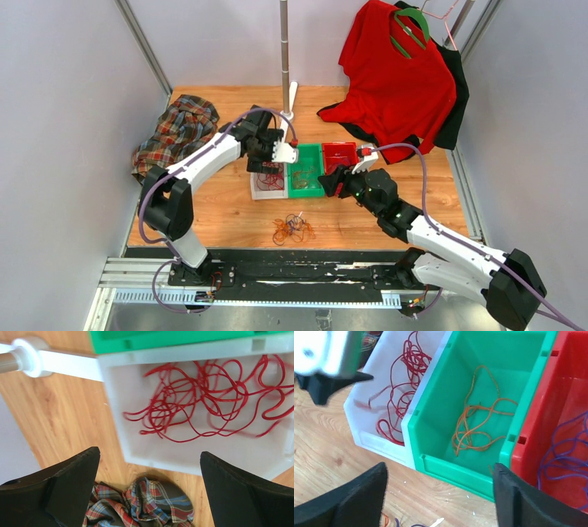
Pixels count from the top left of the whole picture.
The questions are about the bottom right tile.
Please report the left/right offset of the green bin at (512, 357) from the gripper. Answer in cm.
right 8.0
I need to line up with the white bin at (378, 446). How far sideways? Answer in cm.
left 9.3
please estimate depth for the white bin at (378, 446)
Answer in cm. Leave out the unit.
35.4
How far past the fingertips, in the pointing direction, is the green bin at (512, 357)? Answer in cm. Leave out the unit.
19.7
